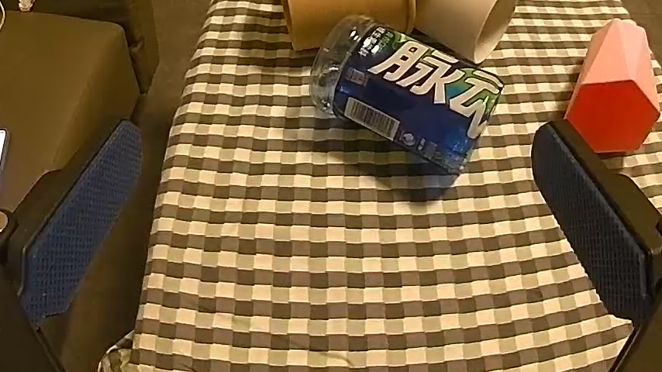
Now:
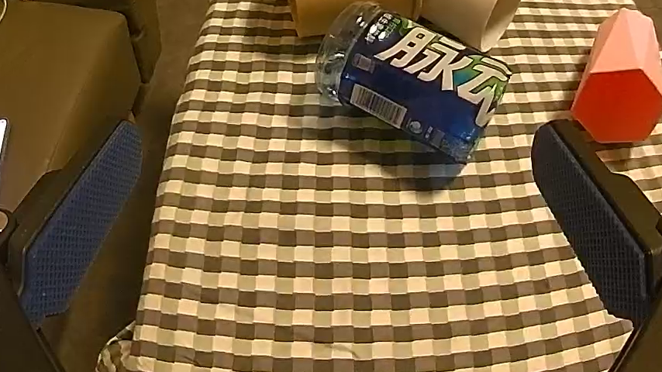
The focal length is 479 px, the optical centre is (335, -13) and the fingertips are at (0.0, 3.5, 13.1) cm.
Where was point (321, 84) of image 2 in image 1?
[315, 97]
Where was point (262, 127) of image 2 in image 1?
[258, 139]
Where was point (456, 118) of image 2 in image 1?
[448, 131]
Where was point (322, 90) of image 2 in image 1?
[317, 102]
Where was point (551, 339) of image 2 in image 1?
[544, 347]
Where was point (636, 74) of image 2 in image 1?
[627, 84]
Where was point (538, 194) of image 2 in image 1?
[533, 202]
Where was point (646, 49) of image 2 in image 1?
[637, 60]
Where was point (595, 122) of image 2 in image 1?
[588, 132]
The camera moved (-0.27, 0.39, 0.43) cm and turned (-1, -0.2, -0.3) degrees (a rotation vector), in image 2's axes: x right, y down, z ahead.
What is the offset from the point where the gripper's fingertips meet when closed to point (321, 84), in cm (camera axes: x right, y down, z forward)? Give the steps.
Match in image 1: (315, 97)
Lens distortion: small
Corrected for the turn = (315, 97) rotated by (1, 0.2, 0.3) degrees = (316, 88)
Shift in x = 316 - 321 = -5 px, too small to triangulate
Depth ~ 28.6 cm
Right of the camera = (x - centre x) * depth / focal length = (321 - 335) * 28.6 / 479 = -0.8 cm
Down from the camera = (y - centre y) * depth / focal length = (84 - (-13)) * 28.6 / 479 = 5.8 cm
Offset = (right, down, depth) - fingertips = (-0.8, 5.8, 28.6) - (0.0, 3.5, 13.1) = (-0.8, 2.3, 15.5) cm
Between the fingers? no
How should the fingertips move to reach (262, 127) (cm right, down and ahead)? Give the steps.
Match in image 1: (258, 139)
Lens distortion: small
Corrected for the turn = (258, 139) rotated by (1, 0.2, 0.3) degrees = (259, 129)
Shift in x = 259 - 262 = -3 px, too small to triangulate
Depth ~ 29.5 cm
Right of the camera ~ -4.6 cm
Down from the camera ~ 9.0 cm
Offset = (right, down, depth) - fingertips = (-4.6, 9.0, 29.5) - (0.0, 3.5, 13.1) = (-4.6, 5.5, 16.4) cm
Between the fingers? no
